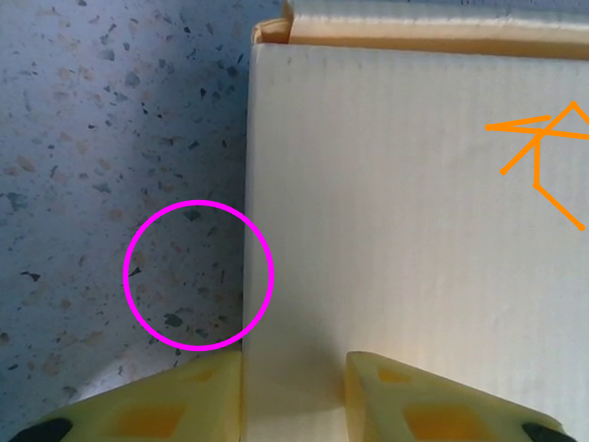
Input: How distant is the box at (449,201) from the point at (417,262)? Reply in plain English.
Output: That's roughly 15 mm.
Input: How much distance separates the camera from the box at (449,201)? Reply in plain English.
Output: Its depth is about 98 mm.
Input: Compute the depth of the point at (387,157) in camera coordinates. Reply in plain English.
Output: The camera is 95 mm from the point at (387,157).
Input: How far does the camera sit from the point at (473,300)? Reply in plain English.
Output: 100 mm or so.
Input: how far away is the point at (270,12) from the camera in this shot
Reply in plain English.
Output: I'd say 129 mm.
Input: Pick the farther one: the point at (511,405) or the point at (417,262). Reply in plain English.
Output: The farther one is the point at (417,262).
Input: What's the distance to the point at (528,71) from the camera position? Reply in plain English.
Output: 97 mm or so.
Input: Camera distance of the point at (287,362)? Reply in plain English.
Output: 94 mm or so.
